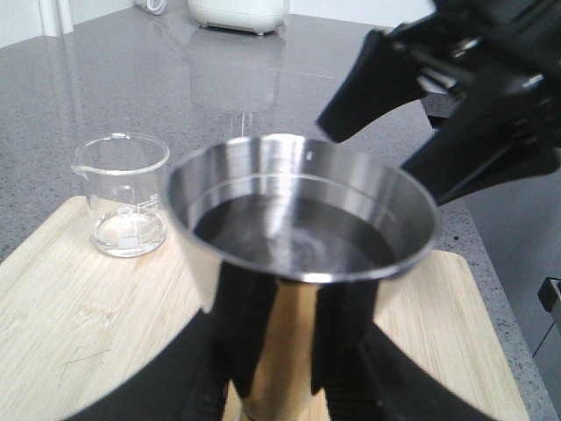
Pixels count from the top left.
nearer the camera? the spot at pixel (297, 299) or the spot at pixel (156, 16)
Reply in plain English. -> Checking the spot at pixel (297, 299) against the spot at pixel (156, 16), the one with less depth is the spot at pixel (297, 299).
Which of the spot at pixel (390, 41) and the spot at pixel (60, 37) is at the greater distance from the camera? Reply in plain English. -> Of the pair the spot at pixel (390, 41) and the spot at pixel (60, 37), the one farther out is the spot at pixel (60, 37).
Is the spot at pixel (387, 383) nearer the camera than the spot at pixel (431, 140) is? Reply YES or NO. -> YES
